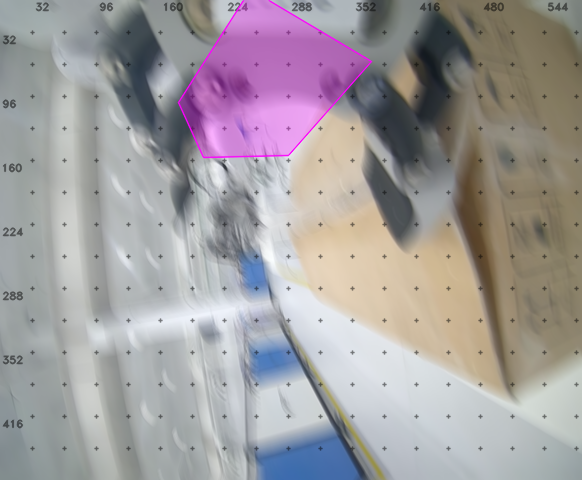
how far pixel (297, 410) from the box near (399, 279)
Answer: about 3.39 m
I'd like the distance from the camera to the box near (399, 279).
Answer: about 0.15 m
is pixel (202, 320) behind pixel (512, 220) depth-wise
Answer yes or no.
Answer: yes
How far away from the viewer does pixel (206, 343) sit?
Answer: about 5.92 m
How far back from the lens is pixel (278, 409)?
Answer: about 2.80 m
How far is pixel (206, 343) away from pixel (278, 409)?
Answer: about 3.79 m
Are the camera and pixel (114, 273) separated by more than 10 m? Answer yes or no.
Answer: no
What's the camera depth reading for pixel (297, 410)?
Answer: about 2.74 m
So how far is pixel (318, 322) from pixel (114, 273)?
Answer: about 4.58 m
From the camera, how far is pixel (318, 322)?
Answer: about 3.01 m
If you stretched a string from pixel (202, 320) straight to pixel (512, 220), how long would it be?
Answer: about 5.92 m
